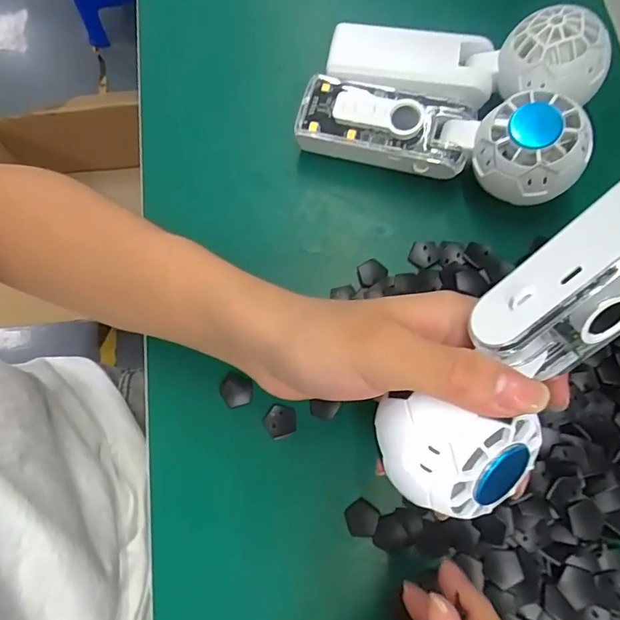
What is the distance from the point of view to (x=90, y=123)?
41.15 inches

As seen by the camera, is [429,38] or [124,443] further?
[124,443]

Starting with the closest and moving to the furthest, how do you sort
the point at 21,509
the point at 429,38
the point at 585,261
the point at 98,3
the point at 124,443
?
the point at 585,261 < the point at 21,509 < the point at 429,38 < the point at 124,443 < the point at 98,3

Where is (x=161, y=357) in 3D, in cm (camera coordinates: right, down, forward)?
(-8.7, 2.8, 28.8)

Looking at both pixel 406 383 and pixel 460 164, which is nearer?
pixel 406 383

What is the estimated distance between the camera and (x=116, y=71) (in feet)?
4.50

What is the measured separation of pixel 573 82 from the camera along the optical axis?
0.29 meters

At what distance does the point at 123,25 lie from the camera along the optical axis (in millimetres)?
1268

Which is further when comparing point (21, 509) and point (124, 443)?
point (124, 443)

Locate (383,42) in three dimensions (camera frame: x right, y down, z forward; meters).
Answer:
(0.048, -0.175, 0.321)

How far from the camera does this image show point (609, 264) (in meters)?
0.17

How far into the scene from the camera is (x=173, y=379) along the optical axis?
0.956ft

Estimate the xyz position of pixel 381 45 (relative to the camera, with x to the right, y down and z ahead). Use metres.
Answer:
(0.046, -0.172, 0.320)

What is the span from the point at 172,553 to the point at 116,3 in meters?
1.38

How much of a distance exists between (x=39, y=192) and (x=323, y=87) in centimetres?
18.6

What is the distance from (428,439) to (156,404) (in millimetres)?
176

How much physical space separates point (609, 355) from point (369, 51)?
240mm

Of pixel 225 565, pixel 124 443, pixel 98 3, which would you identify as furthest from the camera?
pixel 98 3

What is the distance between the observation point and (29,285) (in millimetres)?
306

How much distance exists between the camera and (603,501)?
26.1 centimetres

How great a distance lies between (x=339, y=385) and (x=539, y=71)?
23.1cm

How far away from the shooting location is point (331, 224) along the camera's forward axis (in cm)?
32.9

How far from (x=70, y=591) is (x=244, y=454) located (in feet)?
0.43
